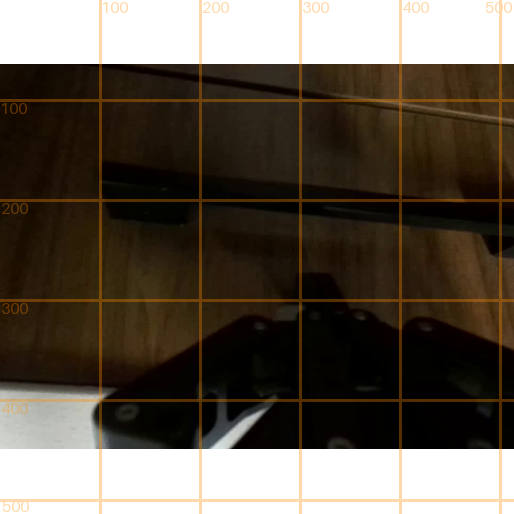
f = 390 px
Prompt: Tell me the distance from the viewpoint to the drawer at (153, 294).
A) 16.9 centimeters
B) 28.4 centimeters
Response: A

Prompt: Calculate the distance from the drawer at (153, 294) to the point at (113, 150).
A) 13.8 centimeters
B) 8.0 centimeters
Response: B

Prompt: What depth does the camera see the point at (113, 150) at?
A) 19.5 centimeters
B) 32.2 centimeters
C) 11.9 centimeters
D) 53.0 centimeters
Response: A

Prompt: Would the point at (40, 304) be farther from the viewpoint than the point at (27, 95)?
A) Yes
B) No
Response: B

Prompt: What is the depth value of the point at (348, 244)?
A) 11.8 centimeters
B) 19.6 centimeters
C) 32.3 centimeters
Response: B

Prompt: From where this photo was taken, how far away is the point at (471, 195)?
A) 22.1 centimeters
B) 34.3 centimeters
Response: A

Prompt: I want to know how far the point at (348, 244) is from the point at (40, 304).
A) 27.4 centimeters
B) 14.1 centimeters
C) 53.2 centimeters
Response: B

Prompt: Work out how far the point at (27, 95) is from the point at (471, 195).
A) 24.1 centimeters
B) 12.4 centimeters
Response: A

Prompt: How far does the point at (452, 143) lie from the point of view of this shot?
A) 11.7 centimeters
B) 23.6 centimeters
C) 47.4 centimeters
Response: B

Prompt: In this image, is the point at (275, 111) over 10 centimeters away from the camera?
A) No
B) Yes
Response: B

